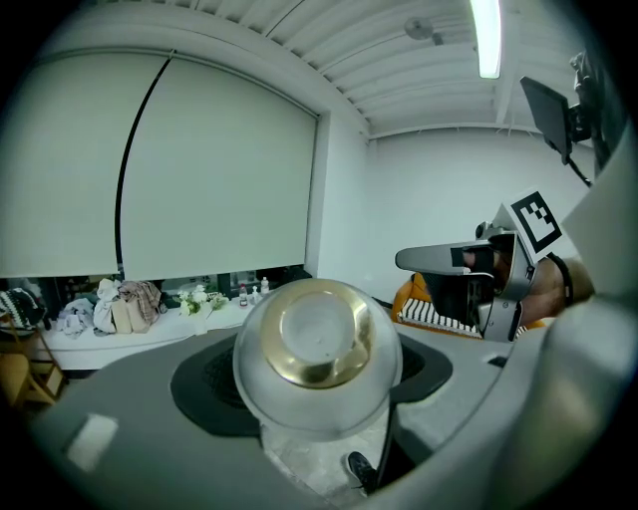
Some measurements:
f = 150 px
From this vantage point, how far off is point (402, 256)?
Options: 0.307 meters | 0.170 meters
0.170 meters
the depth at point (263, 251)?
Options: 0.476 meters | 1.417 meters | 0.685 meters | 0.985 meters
1.417 meters
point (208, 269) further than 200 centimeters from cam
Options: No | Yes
No
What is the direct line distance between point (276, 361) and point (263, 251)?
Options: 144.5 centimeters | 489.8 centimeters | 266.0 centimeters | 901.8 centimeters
144.5 centimeters
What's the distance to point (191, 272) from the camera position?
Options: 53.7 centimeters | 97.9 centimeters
97.9 centimeters
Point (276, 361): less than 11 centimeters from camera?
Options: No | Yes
Yes
